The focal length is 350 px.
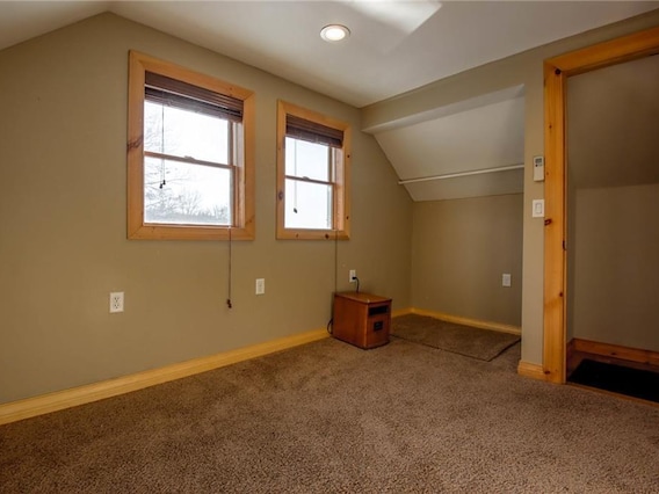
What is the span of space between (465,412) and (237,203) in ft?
6.44

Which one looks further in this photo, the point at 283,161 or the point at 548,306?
the point at 283,161

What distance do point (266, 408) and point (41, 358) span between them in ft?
3.79

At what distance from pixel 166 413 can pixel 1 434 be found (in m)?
0.67

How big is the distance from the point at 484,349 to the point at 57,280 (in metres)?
2.89

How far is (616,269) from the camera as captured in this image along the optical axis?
2760mm

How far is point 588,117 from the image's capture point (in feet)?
7.70

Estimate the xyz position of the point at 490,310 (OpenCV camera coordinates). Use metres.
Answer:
(1.60, 0.63, 3.44)

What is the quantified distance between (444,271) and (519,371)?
158 cm

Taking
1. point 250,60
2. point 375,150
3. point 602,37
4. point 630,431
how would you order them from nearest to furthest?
point 630,431 → point 602,37 → point 250,60 → point 375,150

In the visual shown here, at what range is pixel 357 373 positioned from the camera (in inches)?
89.3

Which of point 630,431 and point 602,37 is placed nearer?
point 630,431

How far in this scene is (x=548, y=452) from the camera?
4.70 feet

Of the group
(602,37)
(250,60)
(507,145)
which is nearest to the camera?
(602,37)

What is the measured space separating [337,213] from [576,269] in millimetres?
2100

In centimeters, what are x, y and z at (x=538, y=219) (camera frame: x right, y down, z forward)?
(135, -18, 223)

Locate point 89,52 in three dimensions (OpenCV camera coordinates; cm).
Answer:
(-129, -105, 186)

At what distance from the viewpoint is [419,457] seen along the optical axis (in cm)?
140

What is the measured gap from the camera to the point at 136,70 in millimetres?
2008

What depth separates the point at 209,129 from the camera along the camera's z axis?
2.42 metres

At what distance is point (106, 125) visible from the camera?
1.92 meters

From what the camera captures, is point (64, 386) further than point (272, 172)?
No

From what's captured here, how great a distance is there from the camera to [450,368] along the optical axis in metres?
2.39
